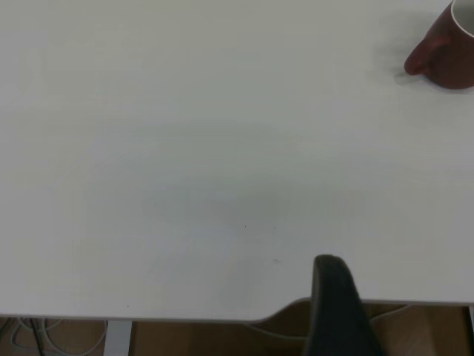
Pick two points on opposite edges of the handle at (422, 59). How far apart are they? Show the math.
Real span ≈ 5.8 cm
Opposite edges: (412, 74), (438, 36)
Span in the image = √((438 − 412)² + (74 − 36)²) = 46 px
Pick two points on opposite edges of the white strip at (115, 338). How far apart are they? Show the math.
Real span ≈ 6.1 cm
Opposite edges: (105, 337), (130, 340)
Span in the image = √((130 − 105)² + (340 − 337)²) = 25 px
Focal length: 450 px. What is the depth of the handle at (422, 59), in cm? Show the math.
Depth = focal length × real span / span in the image = 450 × 5.8 / 46 = 56.7 cm
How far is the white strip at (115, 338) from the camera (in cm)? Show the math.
Depth = focal length × real span / span in the image = 450 × 6.1 / 25 = 109.8 cm
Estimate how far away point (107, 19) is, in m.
0.610
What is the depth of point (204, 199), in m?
0.506
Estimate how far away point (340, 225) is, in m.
0.504
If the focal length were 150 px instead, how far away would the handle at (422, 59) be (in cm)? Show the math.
Depth = focal length × real span / span in the image = 150 × 5.8 / 46 = 18.9 cm
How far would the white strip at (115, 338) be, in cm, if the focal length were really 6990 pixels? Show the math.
Depth = focal length × real span / span in the image = 6990 × 6.1 / 25 = 1705.6 cm
